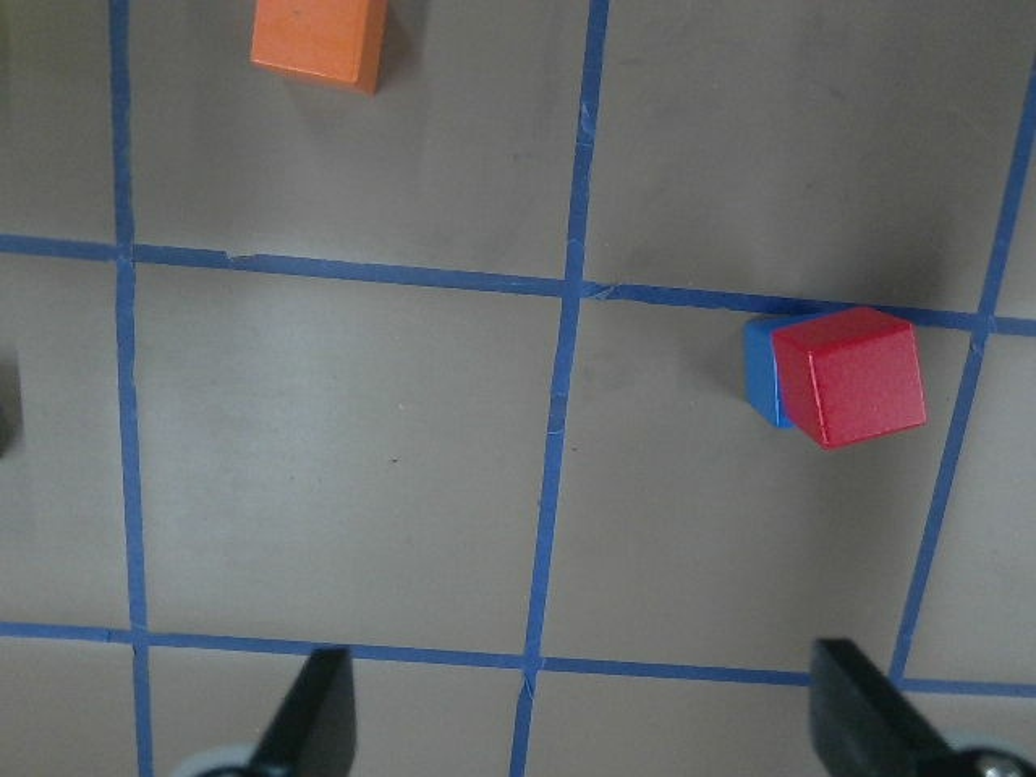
### Edge to edge, how wide is the red block at pixel (847, 365)? (Unit: inches)
2.4

### Estimate the distance that separates the blue block at pixel (761, 363) and the red block at pixel (847, 365). (Unit: inches)
2.7

### What's the camera's distance to the red block at pixel (847, 365)? (Unit: inches)
13.2

